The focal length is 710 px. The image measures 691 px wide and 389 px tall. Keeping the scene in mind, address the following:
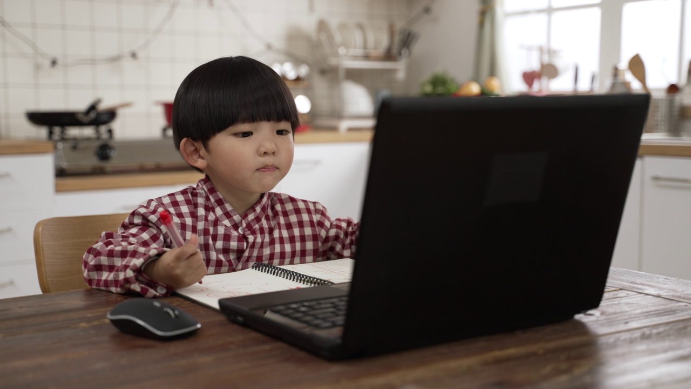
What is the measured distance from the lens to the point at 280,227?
1250mm

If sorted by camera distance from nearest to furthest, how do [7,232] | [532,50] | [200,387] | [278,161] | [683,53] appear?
1. [200,387]
2. [278,161]
3. [7,232]
4. [683,53]
5. [532,50]

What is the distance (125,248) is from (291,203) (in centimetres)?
42

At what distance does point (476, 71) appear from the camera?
3520mm

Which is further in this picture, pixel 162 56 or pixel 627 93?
pixel 162 56

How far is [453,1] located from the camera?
3.78 metres

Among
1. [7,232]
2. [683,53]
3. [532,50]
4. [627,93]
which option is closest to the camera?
[627,93]

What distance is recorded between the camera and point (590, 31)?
3.19 meters

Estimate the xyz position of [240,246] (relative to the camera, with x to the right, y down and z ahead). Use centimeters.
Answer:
(-17, 8, 116)

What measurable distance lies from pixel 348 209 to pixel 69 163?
1.24 metres

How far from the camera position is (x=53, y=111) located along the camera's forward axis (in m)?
3.03

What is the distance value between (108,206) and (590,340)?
2178mm

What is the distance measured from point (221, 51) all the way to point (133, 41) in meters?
0.44

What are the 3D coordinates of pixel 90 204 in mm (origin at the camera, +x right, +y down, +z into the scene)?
(-907, 36, 2547)

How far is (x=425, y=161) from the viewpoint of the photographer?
0.56 m

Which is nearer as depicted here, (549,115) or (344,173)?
(549,115)

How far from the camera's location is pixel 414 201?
575mm

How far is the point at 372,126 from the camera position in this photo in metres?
3.48

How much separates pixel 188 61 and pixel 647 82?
2050 mm

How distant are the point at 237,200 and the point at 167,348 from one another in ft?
1.81

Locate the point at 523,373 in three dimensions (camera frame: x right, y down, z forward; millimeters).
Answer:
(150, 151, 603)

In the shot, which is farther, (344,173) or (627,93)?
(344,173)

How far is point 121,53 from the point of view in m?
3.20
